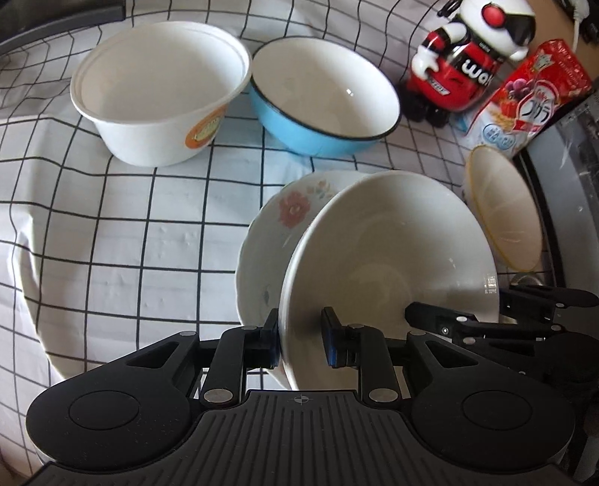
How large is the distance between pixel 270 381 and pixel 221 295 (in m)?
0.075

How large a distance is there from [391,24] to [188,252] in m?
0.378

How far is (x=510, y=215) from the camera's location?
0.277 m

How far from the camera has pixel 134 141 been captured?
0.158 m

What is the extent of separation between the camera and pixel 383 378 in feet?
0.220

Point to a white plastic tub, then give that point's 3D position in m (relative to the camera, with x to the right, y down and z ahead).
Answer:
(160, 89), at (-0.131, -0.146, 0.207)

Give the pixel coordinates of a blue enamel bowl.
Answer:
(321, 97)

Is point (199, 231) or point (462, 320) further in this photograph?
point (199, 231)

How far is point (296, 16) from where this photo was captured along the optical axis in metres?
0.232

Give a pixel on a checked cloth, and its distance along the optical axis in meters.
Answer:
[112,232], 0.187 meters

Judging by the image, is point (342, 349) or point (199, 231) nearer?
point (342, 349)

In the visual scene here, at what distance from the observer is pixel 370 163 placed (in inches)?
11.05

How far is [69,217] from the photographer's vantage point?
17.0 centimetres

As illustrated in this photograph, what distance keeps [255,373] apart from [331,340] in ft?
0.369

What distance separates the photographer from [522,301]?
0.486 feet

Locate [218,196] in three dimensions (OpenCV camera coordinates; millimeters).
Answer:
(-69, -41, 222)

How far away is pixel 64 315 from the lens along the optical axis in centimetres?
15.5

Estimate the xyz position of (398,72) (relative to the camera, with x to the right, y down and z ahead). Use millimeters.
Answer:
(136, -243, 320)

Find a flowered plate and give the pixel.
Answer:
(277, 223)

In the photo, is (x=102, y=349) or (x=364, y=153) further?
(x=364, y=153)

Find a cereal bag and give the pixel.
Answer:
(523, 104)

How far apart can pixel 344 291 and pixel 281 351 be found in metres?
0.076
